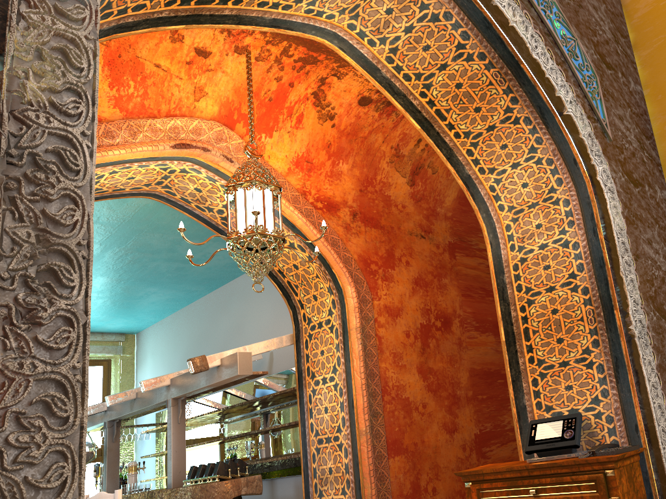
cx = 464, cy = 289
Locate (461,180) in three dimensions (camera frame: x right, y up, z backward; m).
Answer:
(-0.06, 1.01, -5.12)

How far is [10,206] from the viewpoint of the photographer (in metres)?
1.38

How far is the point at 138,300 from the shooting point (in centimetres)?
971

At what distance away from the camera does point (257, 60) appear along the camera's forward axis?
544 centimetres

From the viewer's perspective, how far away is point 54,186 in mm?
1455

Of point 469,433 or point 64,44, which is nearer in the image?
point 64,44

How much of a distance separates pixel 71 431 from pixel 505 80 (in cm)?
380

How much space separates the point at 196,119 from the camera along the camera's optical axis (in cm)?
533

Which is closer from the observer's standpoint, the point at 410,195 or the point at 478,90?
the point at 478,90

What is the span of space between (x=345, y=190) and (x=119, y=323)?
6.93 meters

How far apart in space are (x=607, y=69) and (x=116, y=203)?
18.3 feet

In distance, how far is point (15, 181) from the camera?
4.61ft

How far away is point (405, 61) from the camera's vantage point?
14.3ft

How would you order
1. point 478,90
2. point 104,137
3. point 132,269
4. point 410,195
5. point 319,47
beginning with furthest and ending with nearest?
point 132,269
point 410,195
point 319,47
point 104,137
point 478,90

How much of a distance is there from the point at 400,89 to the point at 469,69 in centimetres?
62

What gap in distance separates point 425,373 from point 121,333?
26.5 ft

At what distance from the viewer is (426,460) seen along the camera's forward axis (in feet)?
22.0

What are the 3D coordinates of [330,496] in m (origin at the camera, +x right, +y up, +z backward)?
(-1.51, -2.36, -6.30)

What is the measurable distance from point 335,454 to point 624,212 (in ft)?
13.4

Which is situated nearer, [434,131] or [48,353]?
[48,353]

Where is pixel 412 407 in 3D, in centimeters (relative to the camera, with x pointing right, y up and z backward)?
(-64, -145, -677)

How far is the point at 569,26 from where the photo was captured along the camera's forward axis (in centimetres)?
512

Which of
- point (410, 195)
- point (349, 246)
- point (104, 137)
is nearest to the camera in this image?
point (104, 137)
